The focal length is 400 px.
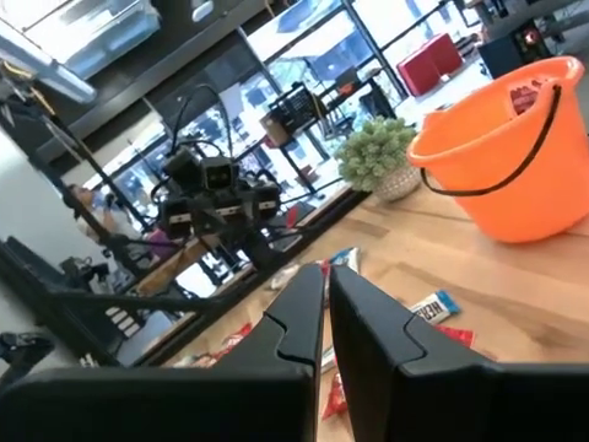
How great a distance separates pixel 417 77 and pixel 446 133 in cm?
482.3

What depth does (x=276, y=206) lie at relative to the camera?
0.672m

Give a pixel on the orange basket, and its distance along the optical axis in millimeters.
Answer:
(514,140), 316 millimeters

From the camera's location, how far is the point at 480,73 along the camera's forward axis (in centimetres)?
435.8

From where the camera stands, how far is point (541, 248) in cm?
37.7

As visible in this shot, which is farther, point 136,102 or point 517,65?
point 136,102

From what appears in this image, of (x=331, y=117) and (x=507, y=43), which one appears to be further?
(x=331, y=117)

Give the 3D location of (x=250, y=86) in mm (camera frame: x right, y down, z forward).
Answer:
(-501, -1554, 4611)

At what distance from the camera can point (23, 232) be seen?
3702 millimetres

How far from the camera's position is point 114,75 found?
4.493 m

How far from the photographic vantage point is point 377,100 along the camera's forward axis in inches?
186.62

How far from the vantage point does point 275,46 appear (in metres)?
4.659

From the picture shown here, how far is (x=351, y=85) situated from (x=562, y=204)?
4.561 m

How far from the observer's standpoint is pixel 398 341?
6.6cm

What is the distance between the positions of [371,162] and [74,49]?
3899mm

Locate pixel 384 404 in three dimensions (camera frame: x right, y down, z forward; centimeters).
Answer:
(1.5, 3.1, 6.8)

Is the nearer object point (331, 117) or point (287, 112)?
point (287, 112)

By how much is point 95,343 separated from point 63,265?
4.100ft
